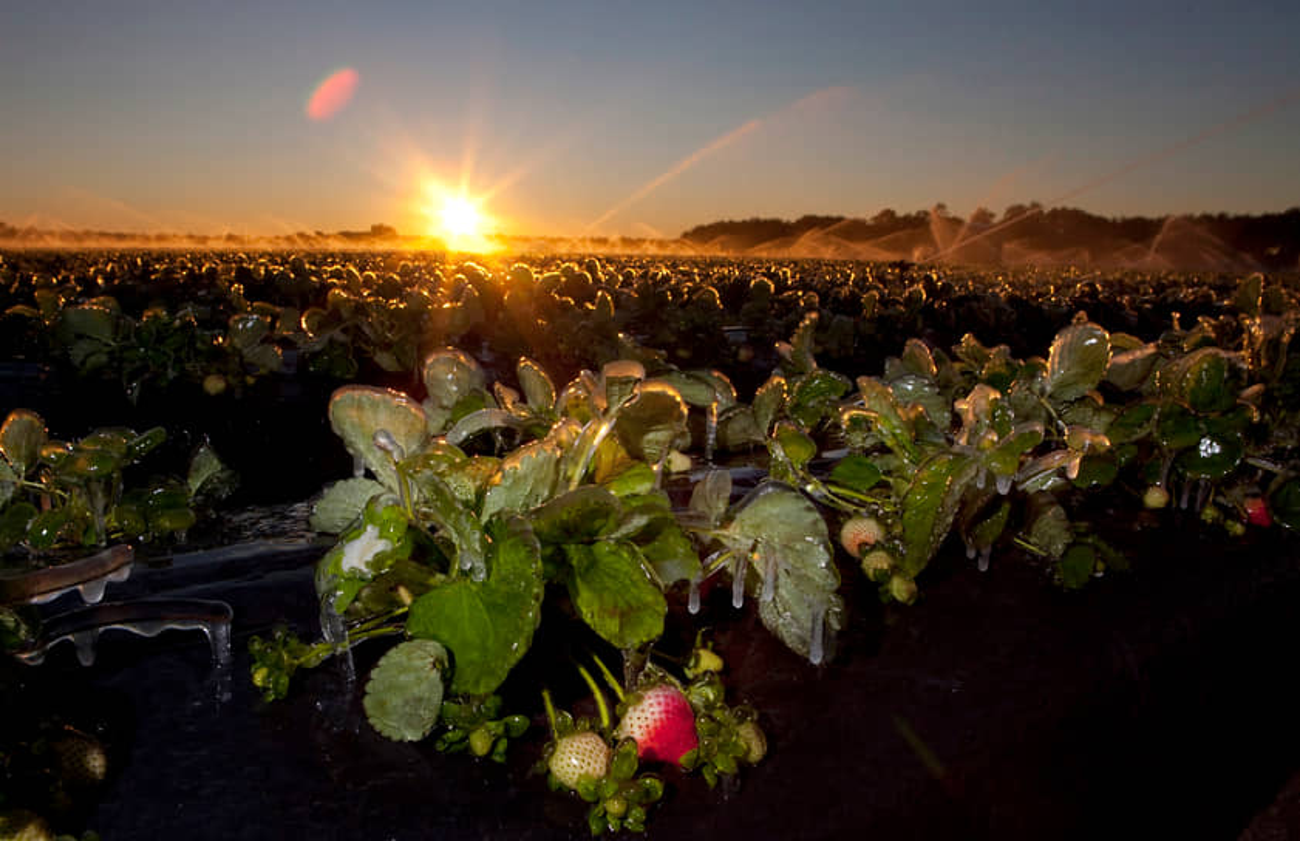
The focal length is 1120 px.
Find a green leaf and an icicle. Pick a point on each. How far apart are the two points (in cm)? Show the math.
Green leaf: pixel (792, 565), depth ≈ 46.8 cm
Icicle: pixel (337, 637), depth ≈ 47.6 cm
Difference across the image ≈ 19.5 cm
Depth difference = 47.6 - 46.8 = 0.8 cm
Distance = √(difference across the image² + depth difference²) = √(19.5² + 0.8²) = 19.5 cm
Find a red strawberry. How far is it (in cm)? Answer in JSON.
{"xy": [660, 724], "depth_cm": 42.8}
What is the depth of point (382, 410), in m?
0.45
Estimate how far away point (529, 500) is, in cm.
43.1
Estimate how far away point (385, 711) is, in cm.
41.4
